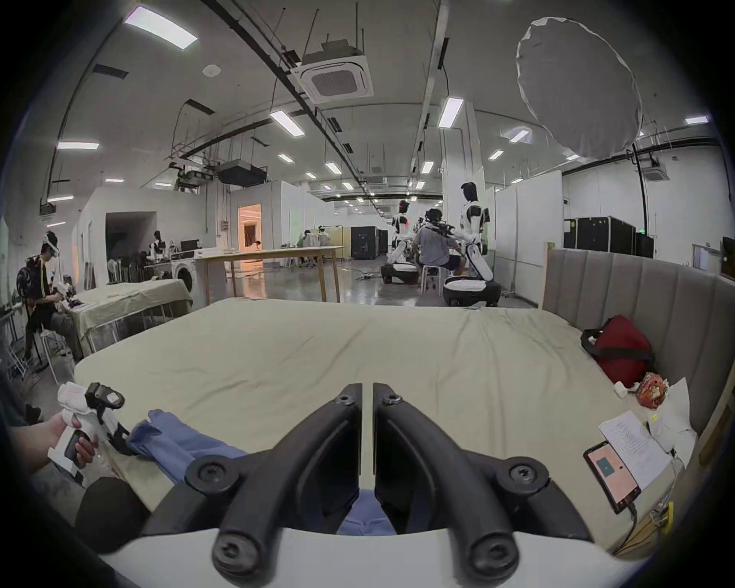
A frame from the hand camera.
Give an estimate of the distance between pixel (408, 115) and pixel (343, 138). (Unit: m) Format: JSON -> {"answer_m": 2.86}
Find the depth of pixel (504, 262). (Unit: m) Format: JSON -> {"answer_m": 3.19}
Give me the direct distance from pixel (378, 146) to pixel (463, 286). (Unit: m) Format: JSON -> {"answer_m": 7.74}
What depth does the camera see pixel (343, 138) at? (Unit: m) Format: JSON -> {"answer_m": 7.06}
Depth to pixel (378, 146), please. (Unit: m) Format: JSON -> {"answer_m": 7.42}
